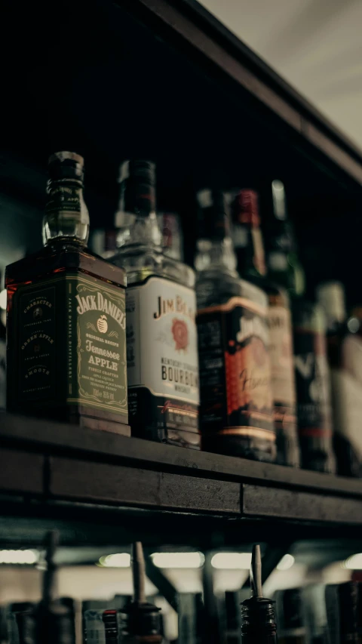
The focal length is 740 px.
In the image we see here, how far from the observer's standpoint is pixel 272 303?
108 centimetres

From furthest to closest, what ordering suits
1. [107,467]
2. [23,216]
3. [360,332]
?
[360,332] > [23,216] > [107,467]

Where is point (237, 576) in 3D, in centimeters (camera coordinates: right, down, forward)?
(9, 41, 118)

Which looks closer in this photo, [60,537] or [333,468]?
[60,537]

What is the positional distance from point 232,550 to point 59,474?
2.05ft

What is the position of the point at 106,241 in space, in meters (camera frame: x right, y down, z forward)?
(-0.11, -0.12, 1.12)

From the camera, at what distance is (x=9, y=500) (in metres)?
0.62

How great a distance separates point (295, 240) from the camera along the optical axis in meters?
1.48

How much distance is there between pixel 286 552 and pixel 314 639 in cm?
17

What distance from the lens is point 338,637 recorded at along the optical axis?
3.31 feet

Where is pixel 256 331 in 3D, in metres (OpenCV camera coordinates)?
(0.10, 0.01, 0.96)

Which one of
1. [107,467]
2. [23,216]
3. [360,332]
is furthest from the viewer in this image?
[360,332]

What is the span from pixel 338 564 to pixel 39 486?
95cm

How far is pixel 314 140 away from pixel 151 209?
0.34 meters

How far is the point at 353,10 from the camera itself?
1.04 meters

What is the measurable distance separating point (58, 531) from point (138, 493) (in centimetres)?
20

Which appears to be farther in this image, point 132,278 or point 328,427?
point 328,427

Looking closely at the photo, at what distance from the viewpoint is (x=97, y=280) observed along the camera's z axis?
0.75 metres

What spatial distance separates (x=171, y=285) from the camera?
86cm

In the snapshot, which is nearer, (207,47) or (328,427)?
(207,47)

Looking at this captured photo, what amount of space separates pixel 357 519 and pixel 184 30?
70 cm

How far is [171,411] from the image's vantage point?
81cm

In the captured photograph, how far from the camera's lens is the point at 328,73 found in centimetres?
118
